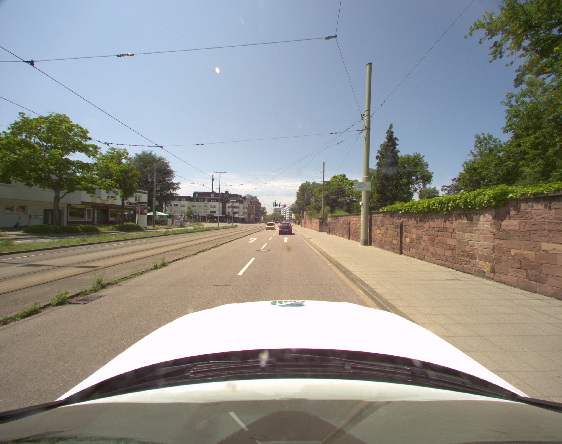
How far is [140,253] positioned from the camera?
944 cm

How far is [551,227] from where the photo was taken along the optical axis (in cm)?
387

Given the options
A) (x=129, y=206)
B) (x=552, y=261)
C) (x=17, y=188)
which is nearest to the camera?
(x=552, y=261)

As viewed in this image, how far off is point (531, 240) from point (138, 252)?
518 inches

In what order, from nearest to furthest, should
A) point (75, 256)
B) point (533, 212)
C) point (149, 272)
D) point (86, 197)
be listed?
point (533, 212), point (149, 272), point (75, 256), point (86, 197)

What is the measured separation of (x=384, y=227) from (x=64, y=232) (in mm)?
27391

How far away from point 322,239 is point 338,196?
1438 inches

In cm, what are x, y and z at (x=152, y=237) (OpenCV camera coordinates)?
(-1097, 135, 1739)

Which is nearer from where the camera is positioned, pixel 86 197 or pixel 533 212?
pixel 533 212

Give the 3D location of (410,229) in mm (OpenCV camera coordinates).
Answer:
(4983, 329, 8355)

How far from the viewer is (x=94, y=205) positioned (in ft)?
110

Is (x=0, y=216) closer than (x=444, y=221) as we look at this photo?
No

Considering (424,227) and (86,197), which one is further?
(86,197)

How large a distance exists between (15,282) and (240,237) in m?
15.6

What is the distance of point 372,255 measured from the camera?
8598 millimetres

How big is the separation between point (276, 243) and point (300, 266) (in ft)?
24.4

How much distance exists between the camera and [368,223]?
12170 millimetres

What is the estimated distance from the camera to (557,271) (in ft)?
12.4

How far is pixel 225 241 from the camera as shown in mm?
15839

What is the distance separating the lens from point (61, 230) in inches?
775

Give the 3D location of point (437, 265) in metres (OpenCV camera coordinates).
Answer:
(4.67, 1.36, 6.43)

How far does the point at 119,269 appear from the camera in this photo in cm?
628

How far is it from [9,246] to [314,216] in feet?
107
